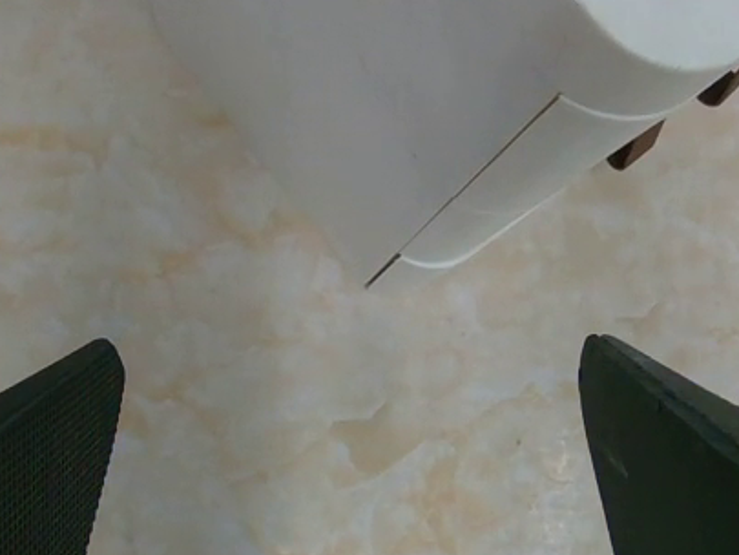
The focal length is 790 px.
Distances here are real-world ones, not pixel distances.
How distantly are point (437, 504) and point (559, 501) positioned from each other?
0.193ft

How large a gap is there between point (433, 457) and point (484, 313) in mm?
73

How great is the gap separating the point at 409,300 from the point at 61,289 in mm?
160

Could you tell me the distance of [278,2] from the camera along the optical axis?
9.50 inches

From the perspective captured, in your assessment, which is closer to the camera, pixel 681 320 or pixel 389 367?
pixel 389 367

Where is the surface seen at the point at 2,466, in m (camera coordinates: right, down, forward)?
(-0.046, 0.023, 0.097)

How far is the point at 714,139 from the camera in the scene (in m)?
0.42

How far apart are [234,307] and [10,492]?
266mm

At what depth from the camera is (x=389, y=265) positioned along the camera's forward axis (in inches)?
13.04

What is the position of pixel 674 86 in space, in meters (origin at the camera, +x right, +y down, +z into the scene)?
(0.055, -0.035, 0.142)

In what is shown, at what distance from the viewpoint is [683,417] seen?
10.5cm

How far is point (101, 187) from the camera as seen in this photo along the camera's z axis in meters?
0.36

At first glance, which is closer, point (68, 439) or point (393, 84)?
point (68, 439)

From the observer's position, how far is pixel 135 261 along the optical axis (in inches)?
14.18

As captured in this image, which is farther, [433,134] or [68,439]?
[433,134]

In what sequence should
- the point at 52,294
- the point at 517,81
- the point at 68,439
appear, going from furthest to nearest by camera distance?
the point at 52,294 > the point at 517,81 > the point at 68,439

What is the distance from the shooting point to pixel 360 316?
37.4 centimetres

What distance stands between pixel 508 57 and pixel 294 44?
0.358ft

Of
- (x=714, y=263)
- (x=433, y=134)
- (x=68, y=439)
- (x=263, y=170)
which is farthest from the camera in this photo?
(x=714, y=263)

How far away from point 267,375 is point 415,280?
0.264 feet

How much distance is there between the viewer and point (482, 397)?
0.38 meters

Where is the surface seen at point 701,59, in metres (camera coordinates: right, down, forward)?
(0.058, -0.038, 0.138)

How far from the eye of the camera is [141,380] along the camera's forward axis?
352 millimetres
